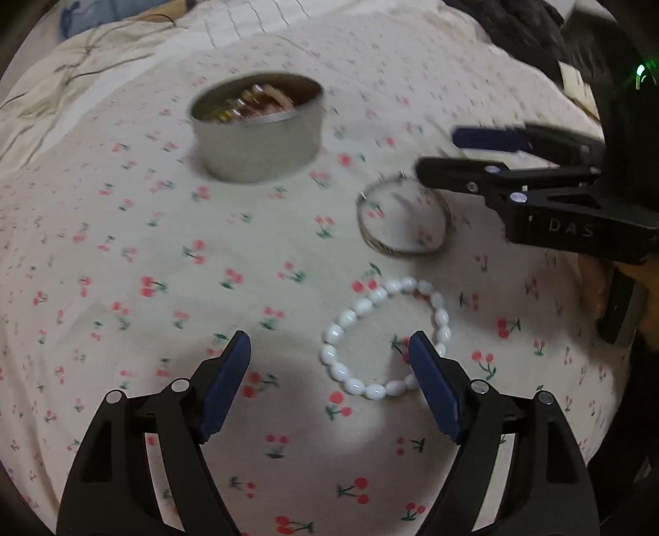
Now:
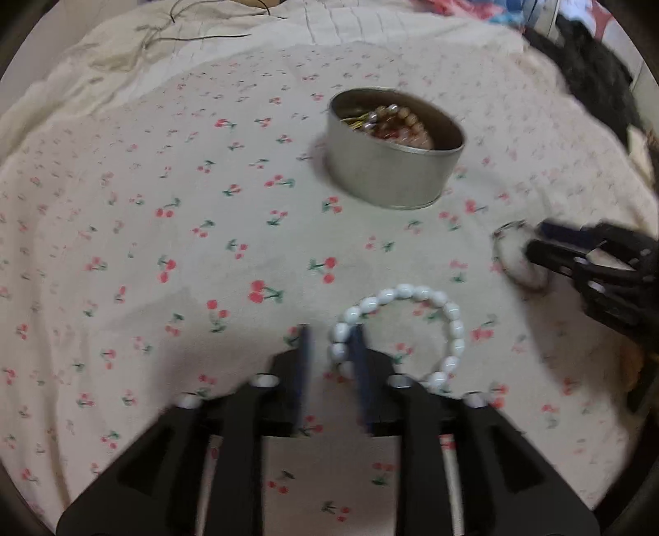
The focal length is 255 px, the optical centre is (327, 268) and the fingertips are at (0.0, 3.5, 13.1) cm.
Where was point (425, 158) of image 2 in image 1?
[280, 125]
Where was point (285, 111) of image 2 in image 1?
[173, 120]
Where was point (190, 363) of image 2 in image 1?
[112, 361]
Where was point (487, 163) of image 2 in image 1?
[373, 115]
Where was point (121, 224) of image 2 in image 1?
[52, 258]
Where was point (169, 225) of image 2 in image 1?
[83, 248]
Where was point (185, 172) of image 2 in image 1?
[92, 199]
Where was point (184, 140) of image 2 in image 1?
[92, 171]
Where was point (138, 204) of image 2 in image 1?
[61, 237]
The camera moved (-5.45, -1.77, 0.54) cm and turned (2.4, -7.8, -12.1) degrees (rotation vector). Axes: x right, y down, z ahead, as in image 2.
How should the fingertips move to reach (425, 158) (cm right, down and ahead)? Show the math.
Same point in image 1: (280, 125)
Lens distortion: too large to triangulate
Depth by eye ≈ 12.9 cm
Right of the camera ≈ 5.6 cm
Down from the camera ≈ -6.3 cm
From the fingertips = (right, down, depth) − fingertips = (5.6, -6.3, 12.9) − (0.0, 3.5, 13.1) = (5.6, -9.8, -0.2) cm
Between the fingers? no
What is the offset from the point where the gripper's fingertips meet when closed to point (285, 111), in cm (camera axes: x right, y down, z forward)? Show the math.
Same point in image 1: (173, 120)
Lens distortion: too large to triangulate
Depth by eye ≈ 20.6 cm
Right of the camera ≈ -4.0 cm
Down from the camera ≈ -14.9 cm
From the fingertips = (right, down, depth) − fingertips = (-4.0, -14.9, 20.6) − (0.0, 3.5, 13.1) = (-4.0, -18.4, 7.5) cm
Between the fingers? no
